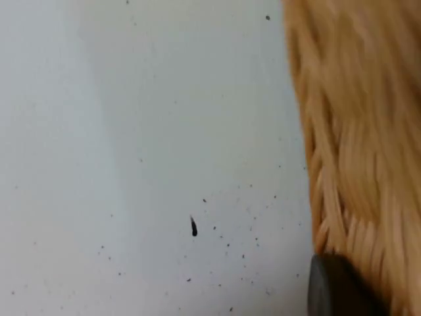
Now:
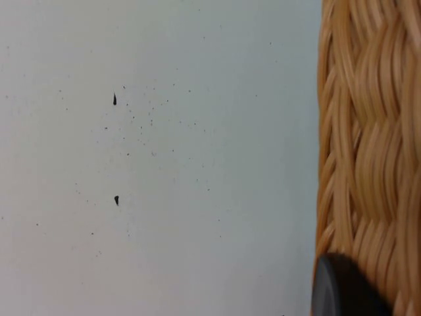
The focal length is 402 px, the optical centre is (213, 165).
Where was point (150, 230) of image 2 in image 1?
out of view
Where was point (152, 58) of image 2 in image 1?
[240, 133]
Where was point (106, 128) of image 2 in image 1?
[189, 280]
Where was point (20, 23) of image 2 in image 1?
[2, 146]
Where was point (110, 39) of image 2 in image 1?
[165, 124]
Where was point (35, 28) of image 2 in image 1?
[32, 147]
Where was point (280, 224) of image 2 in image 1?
out of view
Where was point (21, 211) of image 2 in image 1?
out of view
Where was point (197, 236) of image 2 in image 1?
out of view
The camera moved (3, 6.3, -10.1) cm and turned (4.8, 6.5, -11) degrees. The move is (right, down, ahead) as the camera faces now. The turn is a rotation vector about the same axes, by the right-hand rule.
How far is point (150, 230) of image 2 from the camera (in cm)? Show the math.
Match in image 1: out of view, so can't triangulate
Depth ≈ 23.2 cm
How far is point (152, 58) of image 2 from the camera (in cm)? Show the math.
Match in image 1: (240, 133)
Lens distortion: small
Without the rotation = (240, 133) rotated by (-4.8, -6.5, 11) degrees = (197, 168)
Disparity in y = 168 - 58 = 110 px
Pixels from centre = 168 - 165 = 3 px
Depth = (focal length * move down - pixels from centre * move ahead) / disparity = (402 * 6.3 - 3 * (-10.1)) / 110 = (2532.6 - (-30.3)) / 110 = 2562.9 / 110 = 23.3 cm
